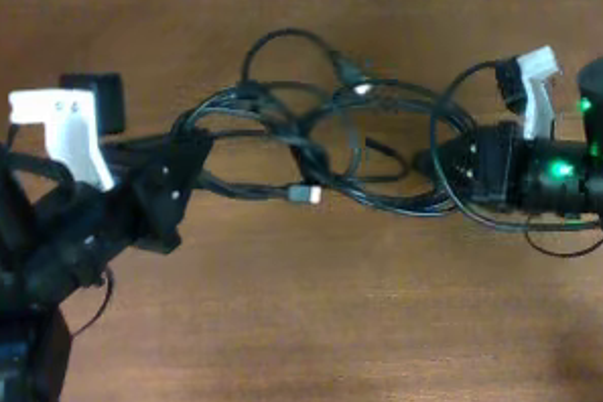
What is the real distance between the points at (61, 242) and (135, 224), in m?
0.06
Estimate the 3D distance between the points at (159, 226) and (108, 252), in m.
0.04
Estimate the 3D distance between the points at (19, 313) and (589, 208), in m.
0.41
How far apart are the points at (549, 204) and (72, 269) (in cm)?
35.4
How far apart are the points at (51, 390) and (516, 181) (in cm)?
36.7
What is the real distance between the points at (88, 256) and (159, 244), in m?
0.05
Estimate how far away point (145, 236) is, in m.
0.64
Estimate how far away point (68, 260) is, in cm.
59.7
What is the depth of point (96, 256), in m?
0.61
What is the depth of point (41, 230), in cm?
59.8
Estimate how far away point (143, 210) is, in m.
0.62
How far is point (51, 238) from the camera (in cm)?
59.6
